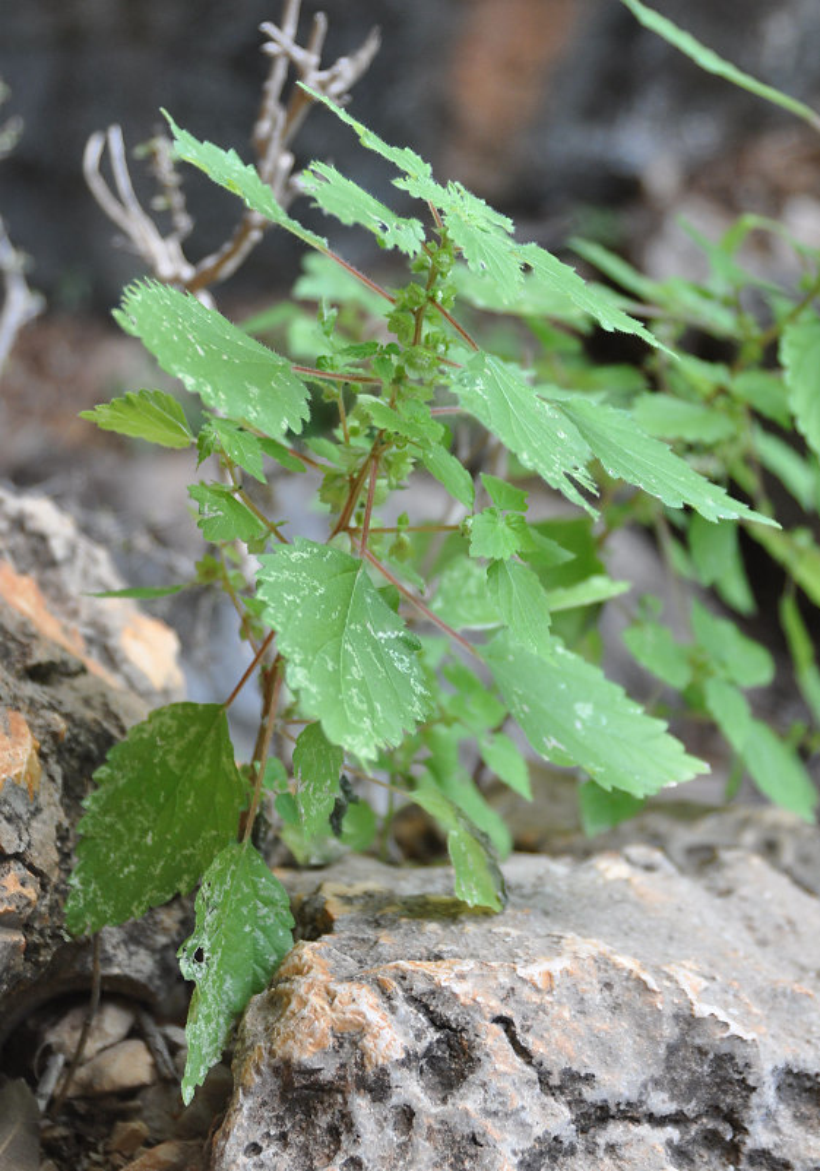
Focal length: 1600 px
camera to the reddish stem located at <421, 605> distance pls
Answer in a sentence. The image puts the reddish stem located at <421, 605> at a depth of 0.320 m.
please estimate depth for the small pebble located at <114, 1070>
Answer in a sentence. Along the camera's viewing axis, the small pebble located at <114, 1070> is 0.337 m out.
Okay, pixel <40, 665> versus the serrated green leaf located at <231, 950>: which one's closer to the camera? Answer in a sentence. Out of pixel <40, 665> and the serrated green leaf located at <231, 950>, closest to the camera is the serrated green leaf located at <231, 950>.
